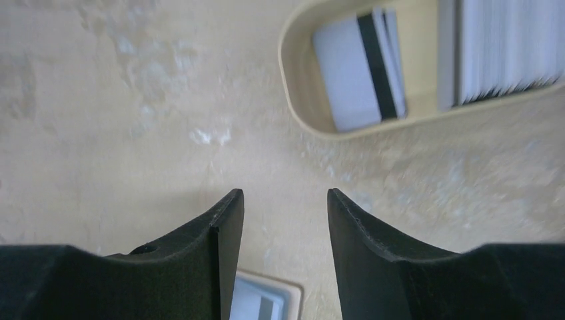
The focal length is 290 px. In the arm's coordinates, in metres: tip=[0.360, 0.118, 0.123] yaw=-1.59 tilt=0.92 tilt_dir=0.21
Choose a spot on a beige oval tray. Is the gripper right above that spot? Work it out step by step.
Beige oval tray: at (422, 63)
Spot straight below the gripper: (321, 181)
Error right in the image ≈ 0.081 m
Error up in the image ≈ 0.095 m
Image right, in the arm's axes = (cos(yaw), sin(yaw)) = (cos(-1.59), sin(-1.59)) = (-0.019, -1.000)
Image up, in the arm's axes = (-sin(yaw), cos(yaw)) = (1.000, -0.019)
Move = error right * image right + error up * image up = 0.081 * (-0.019, -1.000) + 0.095 * (1.000, -0.019) = (0.093, -0.083) m
Goal = tip + move = (0.360, 0.118) + (0.093, -0.083) = (0.453, 0.035) m
Length of the move = sqrt(0.093^2 + (-0.083)^2) = 0.125 m
Lined up (within 0.02 m)? 0.125 >= 0.02, so no
